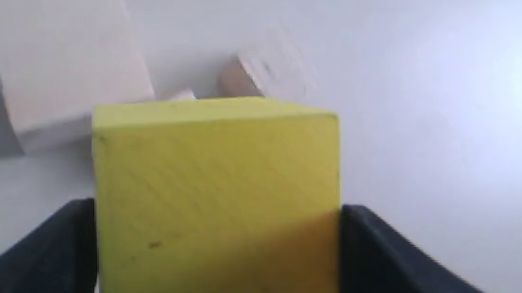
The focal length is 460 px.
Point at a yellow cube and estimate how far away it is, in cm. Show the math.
Location: (218, 189)
Endpoints: (98, 231), (337, 227)
Size in pixels = √((337 − 98)² + (231 − 227)²) = 239 px
Actual size ≈ 5.7 cm
Depth = focal length × actual size ÷ size in pixels = 460 × 5.7 ÷ 239 = 11.0 cm
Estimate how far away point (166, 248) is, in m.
0.105
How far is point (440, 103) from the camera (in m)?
0.441
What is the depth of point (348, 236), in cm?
11.0
